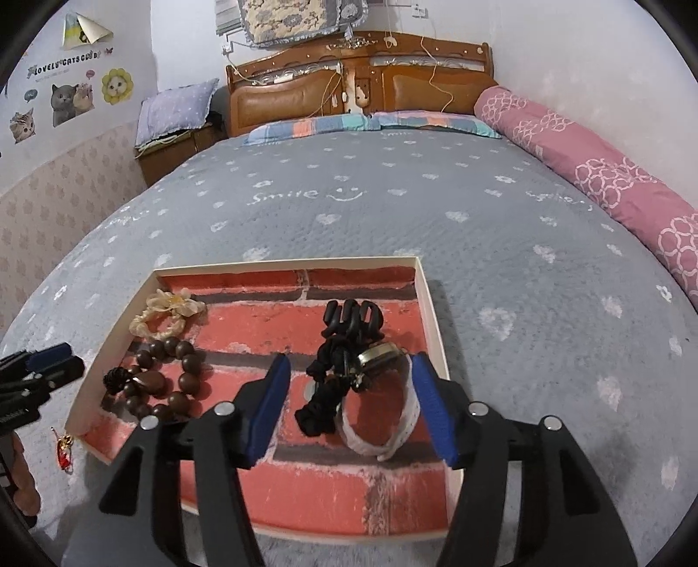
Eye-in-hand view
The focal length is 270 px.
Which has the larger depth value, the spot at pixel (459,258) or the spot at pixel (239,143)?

the spot at pixel (239,143)

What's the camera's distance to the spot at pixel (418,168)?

60.7 cm

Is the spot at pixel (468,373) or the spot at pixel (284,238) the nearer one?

the spot at pixel (468,373)

